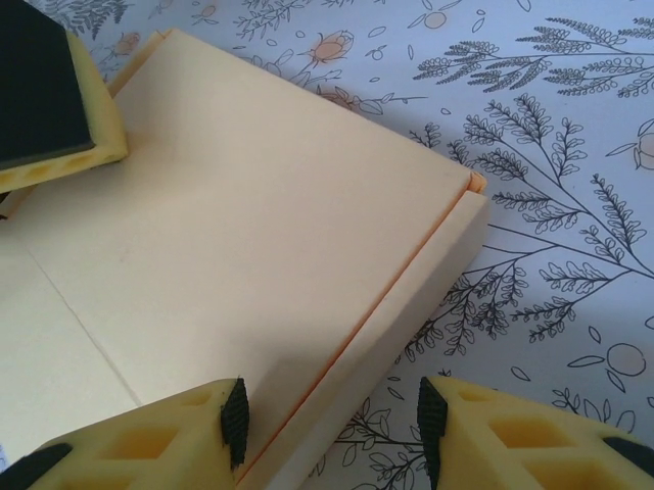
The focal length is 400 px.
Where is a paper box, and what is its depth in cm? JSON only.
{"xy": [273, 240], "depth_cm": 11.3}
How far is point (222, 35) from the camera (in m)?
0.22
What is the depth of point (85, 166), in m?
0.12
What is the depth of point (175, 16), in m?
0.24
